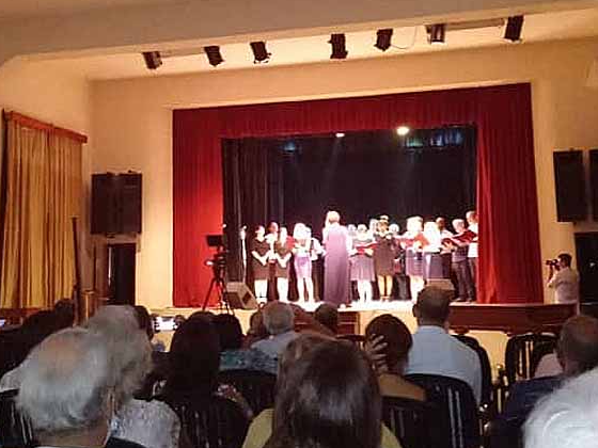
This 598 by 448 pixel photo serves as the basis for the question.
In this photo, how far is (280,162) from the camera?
13.3 metres

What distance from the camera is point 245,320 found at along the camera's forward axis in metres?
11.9

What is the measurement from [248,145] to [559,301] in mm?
5585

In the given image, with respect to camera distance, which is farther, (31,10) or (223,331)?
(31,10)

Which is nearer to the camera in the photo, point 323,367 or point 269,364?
point 323,367

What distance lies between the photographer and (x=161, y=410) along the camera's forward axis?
7.97ft

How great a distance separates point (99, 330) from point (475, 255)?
9.91m

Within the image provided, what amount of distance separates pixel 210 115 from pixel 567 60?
5.34 metres

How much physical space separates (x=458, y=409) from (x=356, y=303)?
887cm

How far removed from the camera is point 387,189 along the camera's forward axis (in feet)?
43.5

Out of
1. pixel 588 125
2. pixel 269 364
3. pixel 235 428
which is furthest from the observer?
pixel 588 125

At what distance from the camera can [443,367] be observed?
3763mm

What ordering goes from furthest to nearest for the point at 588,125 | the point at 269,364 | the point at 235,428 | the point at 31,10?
the point at 588,125 → the point at 31,10 → the point at 269,364 → the point at 235,428

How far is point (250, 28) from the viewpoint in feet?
28.4

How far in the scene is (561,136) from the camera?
36.7 feet

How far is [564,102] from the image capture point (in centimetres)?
1118

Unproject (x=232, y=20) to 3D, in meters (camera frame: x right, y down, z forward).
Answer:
(-0.74, -2.26, 8.69)

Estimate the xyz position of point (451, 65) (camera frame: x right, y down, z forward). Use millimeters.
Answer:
(2195, -2293, 11500)

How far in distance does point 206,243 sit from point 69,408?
10.6m

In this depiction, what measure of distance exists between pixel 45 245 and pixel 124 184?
1723 mm

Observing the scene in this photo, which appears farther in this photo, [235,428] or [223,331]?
[223,331]

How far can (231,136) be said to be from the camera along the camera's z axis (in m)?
12.5

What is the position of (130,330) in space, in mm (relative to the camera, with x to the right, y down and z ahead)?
(-548, 346, 2511)
